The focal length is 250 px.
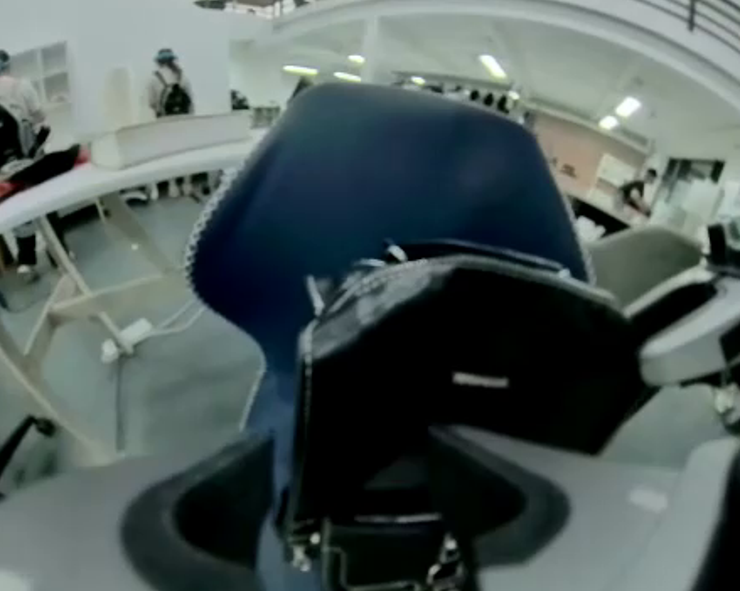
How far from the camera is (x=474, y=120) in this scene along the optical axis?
0.740ft

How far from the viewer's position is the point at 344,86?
0.685 feet

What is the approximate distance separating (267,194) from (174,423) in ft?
2.691

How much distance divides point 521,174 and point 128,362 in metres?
1.239

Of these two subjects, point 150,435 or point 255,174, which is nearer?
point 255,174

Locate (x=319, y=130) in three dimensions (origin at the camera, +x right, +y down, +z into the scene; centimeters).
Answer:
(-4.5, -15.5, 21.2)

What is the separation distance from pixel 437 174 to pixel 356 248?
0.349 ft

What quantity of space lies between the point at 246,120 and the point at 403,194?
298mm

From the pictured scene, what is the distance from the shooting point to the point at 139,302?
3.173 ft

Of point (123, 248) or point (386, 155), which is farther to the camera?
point (123, 248)

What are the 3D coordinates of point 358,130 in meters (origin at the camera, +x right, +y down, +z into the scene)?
(-0.009, -0.155, 0.216)

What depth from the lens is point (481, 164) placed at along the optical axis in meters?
0.232

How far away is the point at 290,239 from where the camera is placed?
231 millimetres

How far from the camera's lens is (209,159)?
231 mm

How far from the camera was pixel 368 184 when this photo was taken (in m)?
0.226

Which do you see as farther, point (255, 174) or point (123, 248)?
point (123, 248)

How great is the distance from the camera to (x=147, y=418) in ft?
1.935
